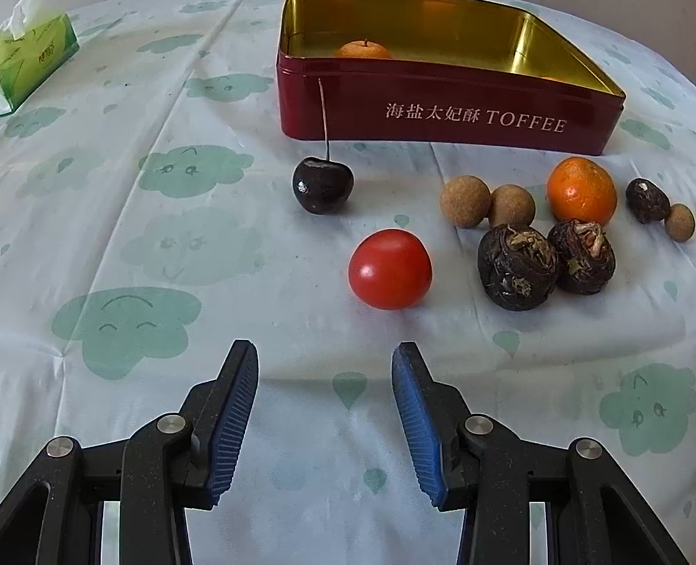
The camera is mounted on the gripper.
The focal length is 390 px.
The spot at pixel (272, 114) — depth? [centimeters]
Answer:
22.4 centimeters.
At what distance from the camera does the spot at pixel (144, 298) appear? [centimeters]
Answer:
14.7 centimeters.
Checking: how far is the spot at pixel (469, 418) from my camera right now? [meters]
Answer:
0.082 meters.
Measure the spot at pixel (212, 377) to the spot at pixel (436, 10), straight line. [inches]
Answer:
14.0 inches.
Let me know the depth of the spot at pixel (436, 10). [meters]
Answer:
0.289 meters.
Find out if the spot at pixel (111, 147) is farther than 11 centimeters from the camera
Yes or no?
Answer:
Yes.
